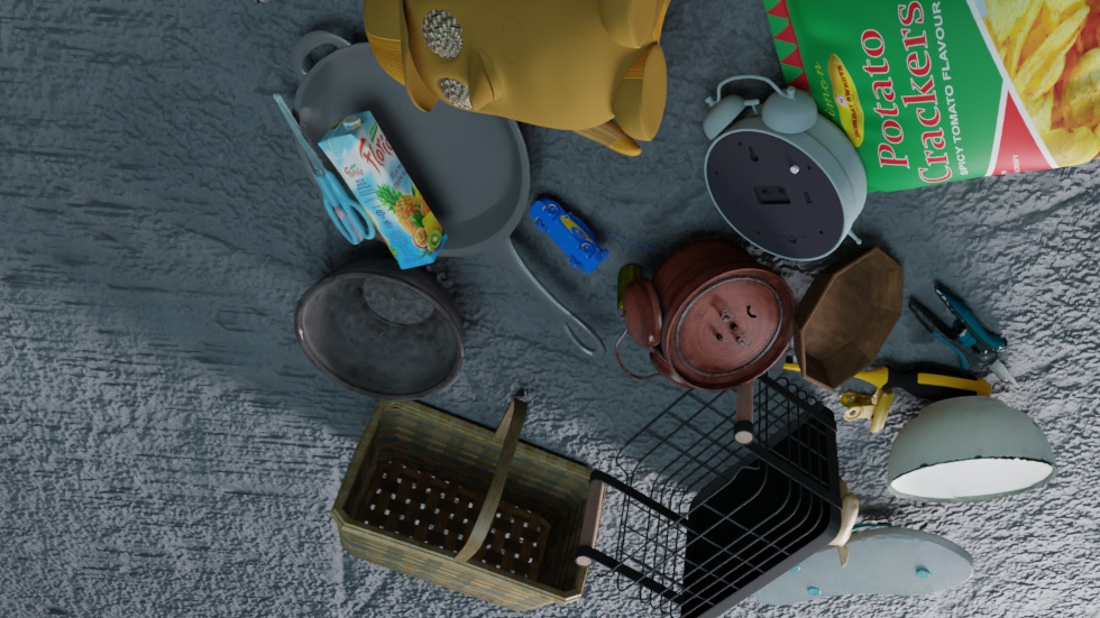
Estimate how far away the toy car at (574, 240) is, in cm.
87.4
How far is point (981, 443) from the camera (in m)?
0.920
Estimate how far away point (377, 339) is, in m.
0.880
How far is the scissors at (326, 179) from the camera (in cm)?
81.6
